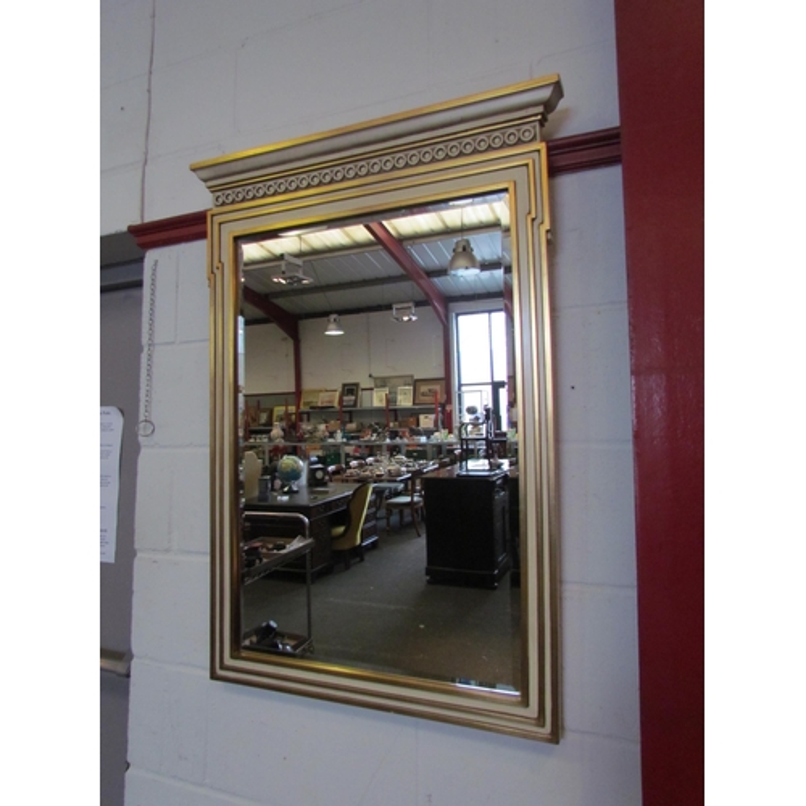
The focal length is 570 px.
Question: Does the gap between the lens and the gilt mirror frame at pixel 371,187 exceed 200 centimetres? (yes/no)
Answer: No.

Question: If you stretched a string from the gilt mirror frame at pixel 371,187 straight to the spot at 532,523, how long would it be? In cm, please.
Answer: 66.9 centimetres.

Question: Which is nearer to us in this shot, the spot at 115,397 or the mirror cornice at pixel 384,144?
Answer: The mirror cornice at pixel 384,144.

